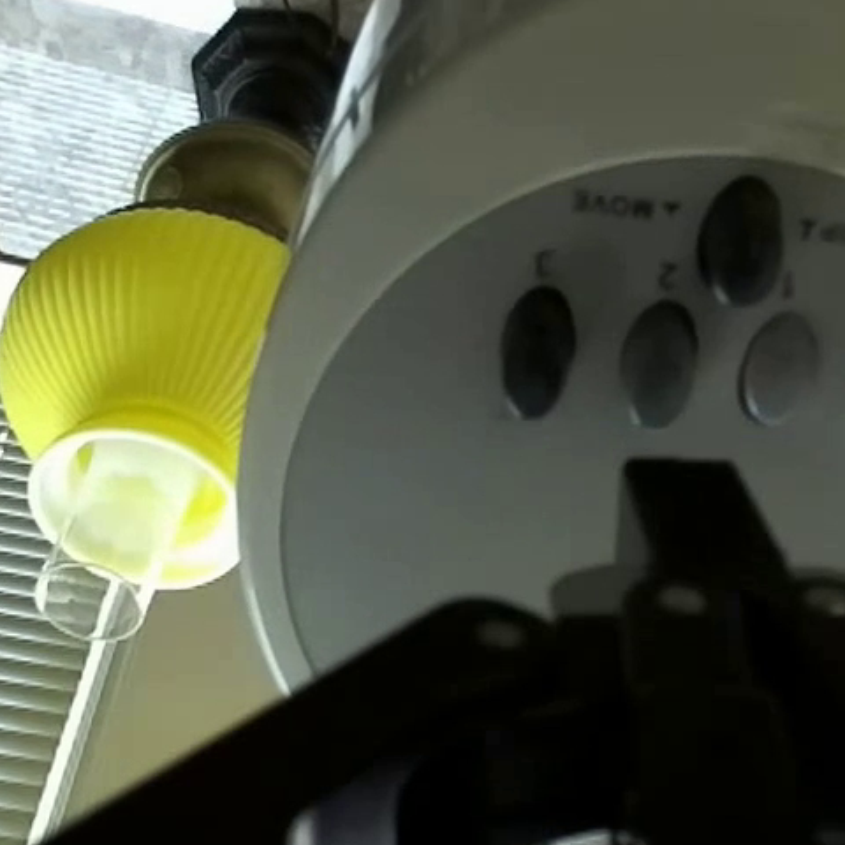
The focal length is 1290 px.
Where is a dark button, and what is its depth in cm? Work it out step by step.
Pixel: (543, 333)
Edges: (537, 287), (537, 418)
Size in pixels = 418 − 287 = 131 px
Real size ≈ 1.9 cm
Distance from the camera = focal length × real size / size in pixels = 1290 × 1.9 / 131 = 18.7 cm
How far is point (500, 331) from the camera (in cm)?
19.0
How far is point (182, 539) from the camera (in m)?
0.631
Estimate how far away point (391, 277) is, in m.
0.188
